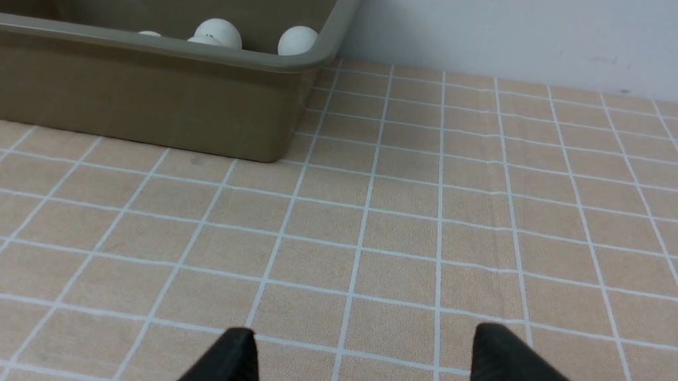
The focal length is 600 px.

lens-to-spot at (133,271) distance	32.4 cm.
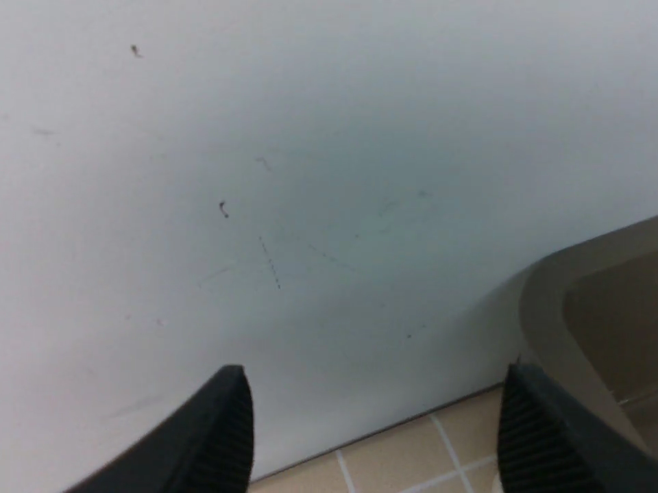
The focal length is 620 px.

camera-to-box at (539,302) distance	21.8 cm.
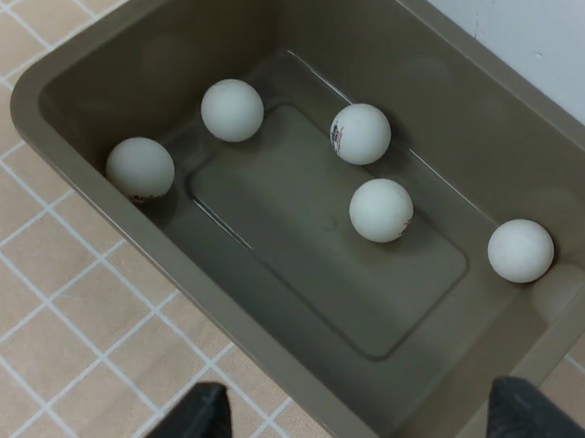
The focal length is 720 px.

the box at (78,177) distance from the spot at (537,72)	26.2 cm.
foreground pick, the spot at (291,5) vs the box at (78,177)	The box at (78,177).
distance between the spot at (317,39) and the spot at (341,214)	12.6 cm.
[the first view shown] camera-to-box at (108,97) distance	39.2 cm.
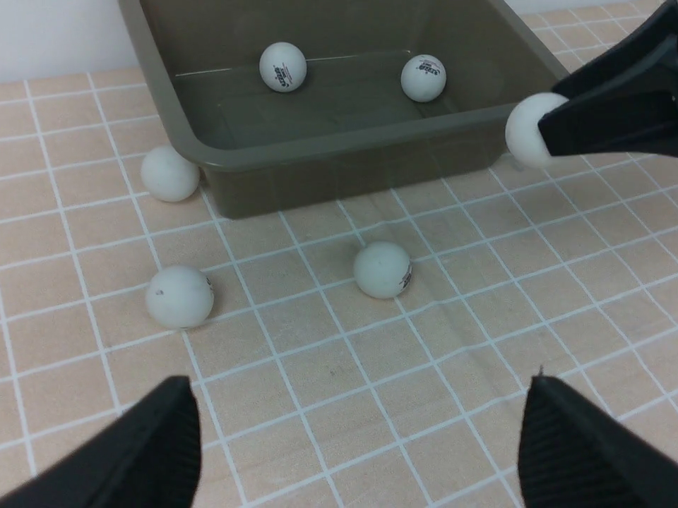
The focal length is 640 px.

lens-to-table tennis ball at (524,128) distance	33.3 cm.
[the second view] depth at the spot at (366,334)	22.6 cm.
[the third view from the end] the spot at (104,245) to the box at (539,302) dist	14.5 cm.
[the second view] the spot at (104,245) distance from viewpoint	15.9 cm.
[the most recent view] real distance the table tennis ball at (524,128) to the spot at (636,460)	27.1 cm.
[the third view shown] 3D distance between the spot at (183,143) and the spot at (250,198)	6.1 cm.
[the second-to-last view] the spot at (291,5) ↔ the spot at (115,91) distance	13.7 cm.
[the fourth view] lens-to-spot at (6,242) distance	42.1 cm.
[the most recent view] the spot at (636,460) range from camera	8.4 cm.
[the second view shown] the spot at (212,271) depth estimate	17.7 cm.
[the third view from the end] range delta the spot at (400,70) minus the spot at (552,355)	-6.0 cm.
